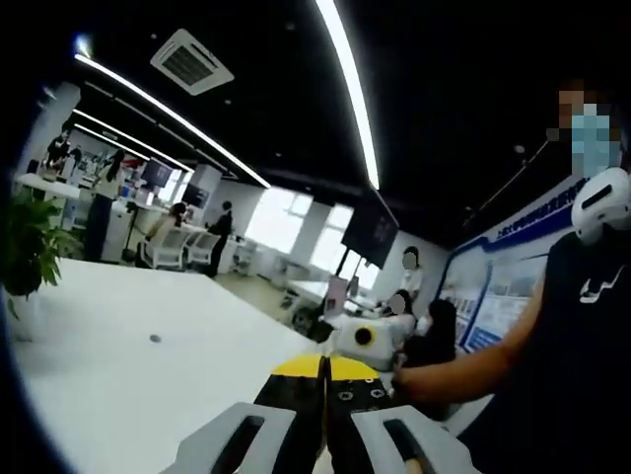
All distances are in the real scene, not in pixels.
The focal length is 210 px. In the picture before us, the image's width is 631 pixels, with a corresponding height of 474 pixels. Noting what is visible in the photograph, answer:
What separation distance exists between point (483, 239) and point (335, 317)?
2612 mm

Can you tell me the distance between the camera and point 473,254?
8.588ft

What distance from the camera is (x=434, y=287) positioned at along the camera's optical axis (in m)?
3.83

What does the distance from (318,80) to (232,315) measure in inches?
90.23

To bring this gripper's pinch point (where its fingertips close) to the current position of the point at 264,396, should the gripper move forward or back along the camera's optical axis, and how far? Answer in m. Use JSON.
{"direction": "back", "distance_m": 0.061}

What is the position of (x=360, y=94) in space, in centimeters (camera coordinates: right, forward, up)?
(28.0, 130.3, 131.4)

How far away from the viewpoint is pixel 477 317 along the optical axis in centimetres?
176.4

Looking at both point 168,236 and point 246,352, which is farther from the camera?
point 168,236

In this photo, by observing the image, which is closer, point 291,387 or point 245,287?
point 291,387

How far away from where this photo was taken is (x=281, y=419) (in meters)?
0.05

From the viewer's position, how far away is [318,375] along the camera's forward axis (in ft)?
0.26

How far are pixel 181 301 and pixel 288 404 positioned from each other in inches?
35.82

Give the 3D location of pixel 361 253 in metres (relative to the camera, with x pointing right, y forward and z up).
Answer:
(0.194, 1.135, 0.014)

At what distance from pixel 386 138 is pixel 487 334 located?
243.5cm

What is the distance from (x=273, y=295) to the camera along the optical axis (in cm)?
377.1

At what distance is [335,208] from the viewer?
4768 mm

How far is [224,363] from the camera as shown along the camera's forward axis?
51.2cm

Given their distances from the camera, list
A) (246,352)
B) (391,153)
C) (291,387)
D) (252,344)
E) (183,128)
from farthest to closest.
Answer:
(183,128), (391,153), (252,344), (246,352), (291,387)

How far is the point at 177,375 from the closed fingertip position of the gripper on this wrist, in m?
0.50

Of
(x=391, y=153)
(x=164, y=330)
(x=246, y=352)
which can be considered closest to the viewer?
(x=164, y=330)

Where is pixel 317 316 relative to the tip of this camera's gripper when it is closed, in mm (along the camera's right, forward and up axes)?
(-43, 1033, -294)

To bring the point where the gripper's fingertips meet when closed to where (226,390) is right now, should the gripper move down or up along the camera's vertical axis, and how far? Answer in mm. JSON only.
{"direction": "down", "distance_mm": 294}

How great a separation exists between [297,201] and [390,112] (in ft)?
11.58

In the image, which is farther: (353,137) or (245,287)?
(245,287)

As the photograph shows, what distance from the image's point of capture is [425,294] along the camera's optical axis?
3840 mm

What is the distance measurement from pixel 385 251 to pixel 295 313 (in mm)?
1488

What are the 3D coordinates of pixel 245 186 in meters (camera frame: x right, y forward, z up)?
(-2.266, 5.298, 1.952)
